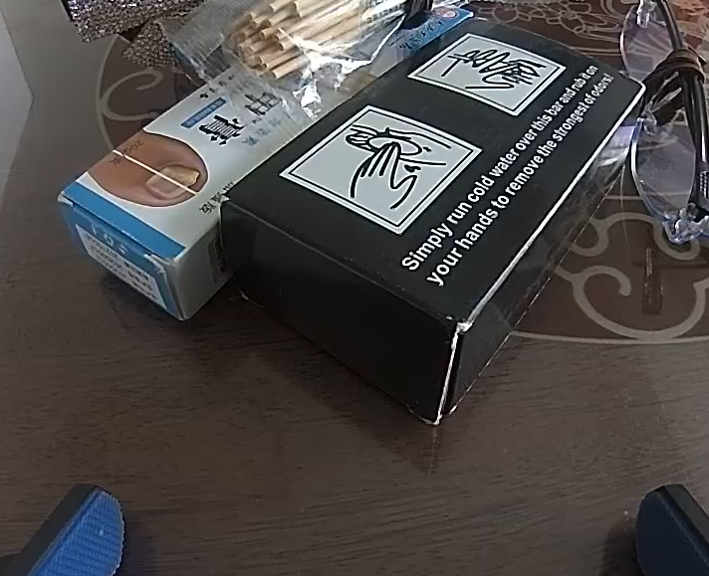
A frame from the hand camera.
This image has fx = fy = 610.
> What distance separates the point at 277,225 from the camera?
4.4 inches
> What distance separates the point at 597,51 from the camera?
8.4 inches
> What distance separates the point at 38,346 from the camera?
5.4 inches
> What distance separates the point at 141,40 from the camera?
6.7 inches
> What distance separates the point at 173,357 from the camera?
5.2 inches
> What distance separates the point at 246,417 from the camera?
4.9 inches
